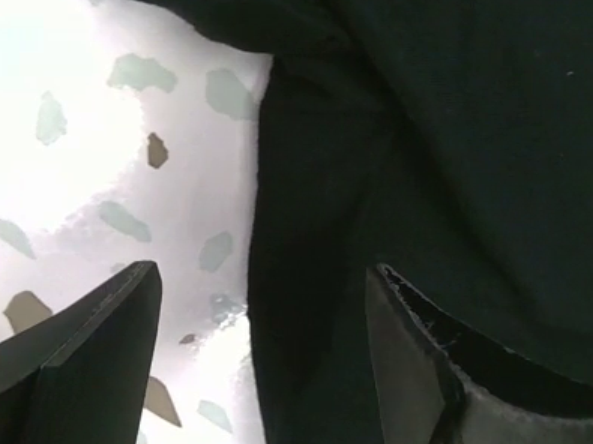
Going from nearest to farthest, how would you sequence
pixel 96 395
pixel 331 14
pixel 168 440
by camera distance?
pixel 96 395 → pixel 331 14 → pixel 168 440

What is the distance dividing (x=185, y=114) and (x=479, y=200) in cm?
9.2

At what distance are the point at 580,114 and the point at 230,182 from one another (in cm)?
10.9

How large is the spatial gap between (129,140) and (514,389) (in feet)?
0.425

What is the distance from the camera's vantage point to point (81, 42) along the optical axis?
0.525 feet

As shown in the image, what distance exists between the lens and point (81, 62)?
0.530ft

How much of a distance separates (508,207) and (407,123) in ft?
0.137

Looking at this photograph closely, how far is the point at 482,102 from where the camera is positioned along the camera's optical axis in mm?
174

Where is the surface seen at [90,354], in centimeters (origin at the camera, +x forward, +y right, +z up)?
(9.7, -3.4, -2.2)

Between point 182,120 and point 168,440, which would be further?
point 168,440

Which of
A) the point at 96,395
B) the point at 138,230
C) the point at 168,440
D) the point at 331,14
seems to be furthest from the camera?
the point at 168,440

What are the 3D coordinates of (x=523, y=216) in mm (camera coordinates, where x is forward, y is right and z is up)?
(184, 71, 2)

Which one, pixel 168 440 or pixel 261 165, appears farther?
pixel 168 440

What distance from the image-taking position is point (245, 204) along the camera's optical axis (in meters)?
0.178

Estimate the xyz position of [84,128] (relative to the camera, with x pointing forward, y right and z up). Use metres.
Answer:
(0.167, -0.061, 0.027)

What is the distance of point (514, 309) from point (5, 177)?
16.3 cm

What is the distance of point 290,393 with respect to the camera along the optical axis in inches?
7.66

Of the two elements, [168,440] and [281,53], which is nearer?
[281,53]

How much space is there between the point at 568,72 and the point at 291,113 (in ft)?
0.279

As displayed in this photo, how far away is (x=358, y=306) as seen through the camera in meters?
0.188

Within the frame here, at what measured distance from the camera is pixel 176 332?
18.8 cm

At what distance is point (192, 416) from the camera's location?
0.198 metres

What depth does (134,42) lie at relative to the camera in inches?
6.34
